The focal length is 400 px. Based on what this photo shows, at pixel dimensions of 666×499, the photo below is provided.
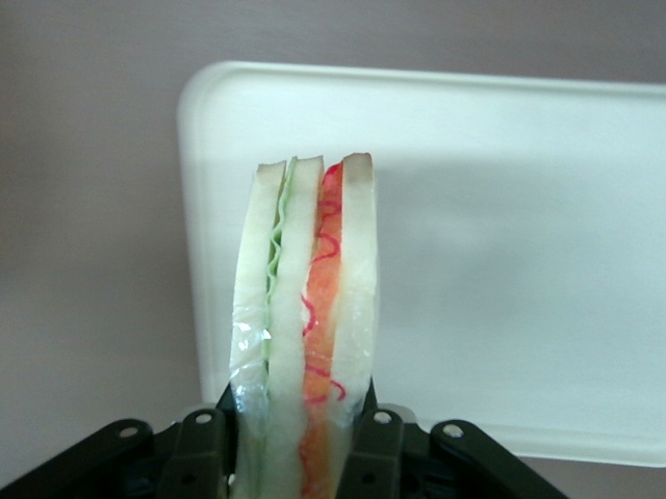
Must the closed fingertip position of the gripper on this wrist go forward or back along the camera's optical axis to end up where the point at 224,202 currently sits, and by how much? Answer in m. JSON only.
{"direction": "forward", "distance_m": 0.097}

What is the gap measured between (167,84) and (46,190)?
0.369ft

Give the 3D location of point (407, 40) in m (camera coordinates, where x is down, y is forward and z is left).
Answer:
(-0.119, 0.222, -0.040)

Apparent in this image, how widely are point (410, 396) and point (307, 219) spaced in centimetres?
20.7

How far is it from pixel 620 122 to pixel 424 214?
122mm

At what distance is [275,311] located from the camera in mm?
141

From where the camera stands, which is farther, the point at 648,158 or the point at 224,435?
the point at 648,158

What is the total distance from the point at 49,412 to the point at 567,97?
1.460ft

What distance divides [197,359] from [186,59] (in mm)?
208

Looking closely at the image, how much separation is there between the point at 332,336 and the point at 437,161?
150 mm

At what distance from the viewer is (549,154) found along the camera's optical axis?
239 millimetres

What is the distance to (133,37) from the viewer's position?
0.753ft

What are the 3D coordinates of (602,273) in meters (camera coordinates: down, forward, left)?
(0.013, 0.264, -0.175)

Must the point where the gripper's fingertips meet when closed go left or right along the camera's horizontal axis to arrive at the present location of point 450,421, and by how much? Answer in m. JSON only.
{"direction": "right", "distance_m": 0.044}

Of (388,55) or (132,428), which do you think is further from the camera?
(388,55)

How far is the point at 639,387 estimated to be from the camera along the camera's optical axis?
29.4cm

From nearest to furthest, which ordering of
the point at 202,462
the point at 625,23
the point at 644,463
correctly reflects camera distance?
the point at 202,462, the point at 625,23, the point at 644,463

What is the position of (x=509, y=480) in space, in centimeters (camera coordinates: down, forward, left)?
(5.1, 9.0, -3.9)

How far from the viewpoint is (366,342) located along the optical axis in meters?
0.137

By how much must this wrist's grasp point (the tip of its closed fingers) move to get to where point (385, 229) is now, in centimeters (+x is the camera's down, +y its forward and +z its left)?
(-6.9, 9.8, -4.4)

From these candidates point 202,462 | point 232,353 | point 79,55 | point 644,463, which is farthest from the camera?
point 644,463

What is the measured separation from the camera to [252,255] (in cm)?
15.1

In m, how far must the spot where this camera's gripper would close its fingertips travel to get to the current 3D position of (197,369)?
0.179

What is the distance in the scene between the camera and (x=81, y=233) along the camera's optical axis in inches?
10.84

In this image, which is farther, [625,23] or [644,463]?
[644,463]

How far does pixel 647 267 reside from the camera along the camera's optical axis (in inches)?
10.27

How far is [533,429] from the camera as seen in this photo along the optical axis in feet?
1.028
